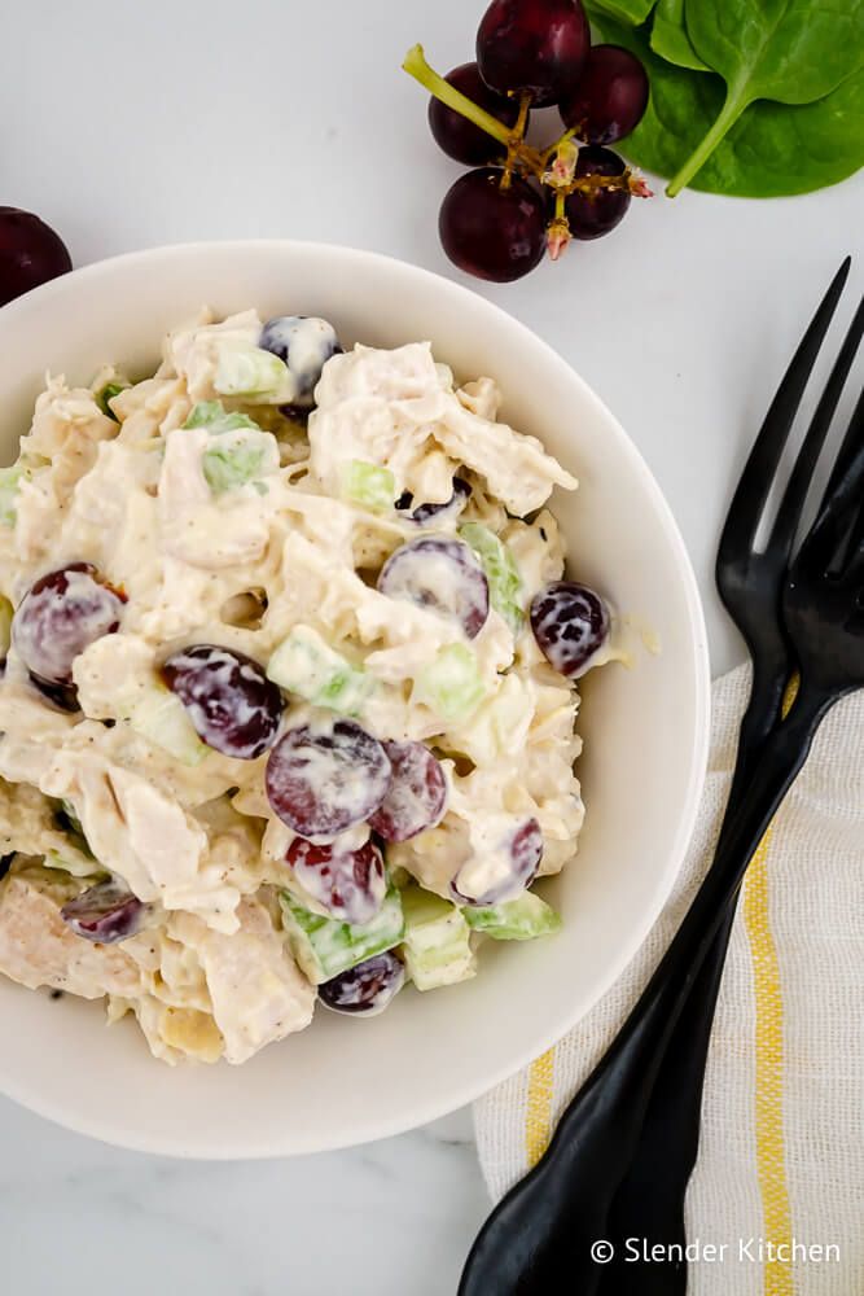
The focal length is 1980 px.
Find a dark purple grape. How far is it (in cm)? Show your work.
Pixel: (64, 625)
Edge pixels: (39, 686), (90, 564)
Size in pixels = √((90 − 39)² + (686 − 564)²) = 132 px
Actual size ≈ 1.9 cm
Depth = focal length × actual size / size in pixels = 1980 × 1.9 / 132 = 28.5 cm
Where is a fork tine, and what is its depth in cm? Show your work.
Pixel: (777, 430)
Edge pixels: (723, 560), (847, 257)
Size in pixels = √((847 − 723)² + (560 − 257)²) = 327 px
Actual size ≈ 5.8 cm
Depth = focal length × actual size / size in pixels = 1980 × 5.8 / 327 = 35.1 cm
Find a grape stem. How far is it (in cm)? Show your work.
Pixel: (523, 154)
Edge pixels: (404, 58), (650, 196)
Size in pixels = √((650 − 404)² + (196 − 58)²) = 282 px
Actual size ≈ 4.9 cm
Depth = focal length × actual size / size in pixels = 1980 × 4.9 / 282 = 34.4 cm
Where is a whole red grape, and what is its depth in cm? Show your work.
Pixel: (492, 226)
Edge pixels: (460, 176), (526, 274)
Size in pixels = √((526 − 460)² + (274 − 176)²) = 118 px
Actual size ≈ 2.0 cm
Depth = focal length × actual size / size in pixels = 1980 × 2.0 / 118 = 33.6 cm
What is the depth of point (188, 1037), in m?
0.314
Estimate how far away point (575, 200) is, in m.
0.347
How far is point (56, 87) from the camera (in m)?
0.363
